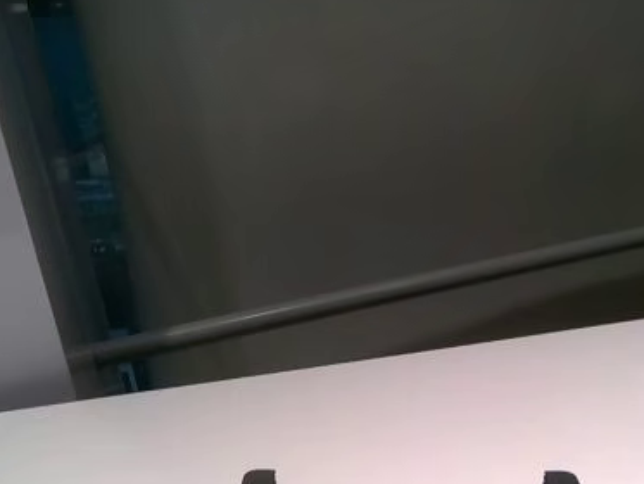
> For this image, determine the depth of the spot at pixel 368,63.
around 88.2 cm
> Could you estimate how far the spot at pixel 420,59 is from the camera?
around 89.6 cm
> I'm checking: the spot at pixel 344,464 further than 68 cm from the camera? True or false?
false
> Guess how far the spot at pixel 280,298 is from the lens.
around 93.0 cm
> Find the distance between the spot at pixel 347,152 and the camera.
around 90.2 cm
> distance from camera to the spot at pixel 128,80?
around 83.0 cm
